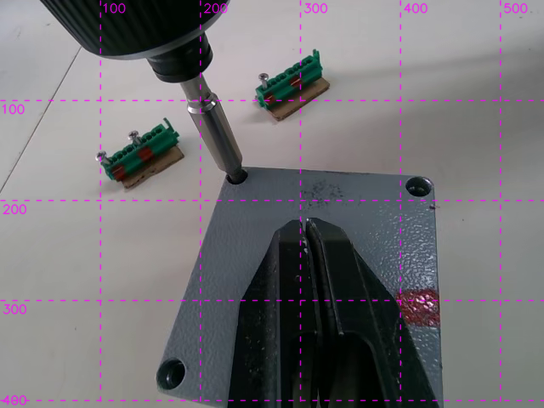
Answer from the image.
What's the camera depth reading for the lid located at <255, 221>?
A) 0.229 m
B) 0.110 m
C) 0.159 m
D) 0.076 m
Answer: B
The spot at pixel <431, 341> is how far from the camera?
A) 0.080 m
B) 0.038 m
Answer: A
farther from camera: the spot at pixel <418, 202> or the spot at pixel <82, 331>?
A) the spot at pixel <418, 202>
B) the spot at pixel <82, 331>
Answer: B
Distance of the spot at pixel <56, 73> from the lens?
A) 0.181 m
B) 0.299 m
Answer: B
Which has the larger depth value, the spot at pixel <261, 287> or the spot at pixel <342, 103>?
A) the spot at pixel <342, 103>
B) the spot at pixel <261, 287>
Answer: A
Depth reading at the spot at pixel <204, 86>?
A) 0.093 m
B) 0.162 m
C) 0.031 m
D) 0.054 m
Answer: A
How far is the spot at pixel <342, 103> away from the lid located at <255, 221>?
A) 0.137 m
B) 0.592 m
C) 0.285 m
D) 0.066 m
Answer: A
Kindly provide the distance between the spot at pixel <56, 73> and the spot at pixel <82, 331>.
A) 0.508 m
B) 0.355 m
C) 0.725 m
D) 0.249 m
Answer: D
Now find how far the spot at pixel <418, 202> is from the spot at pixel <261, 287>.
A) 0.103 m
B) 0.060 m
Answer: B
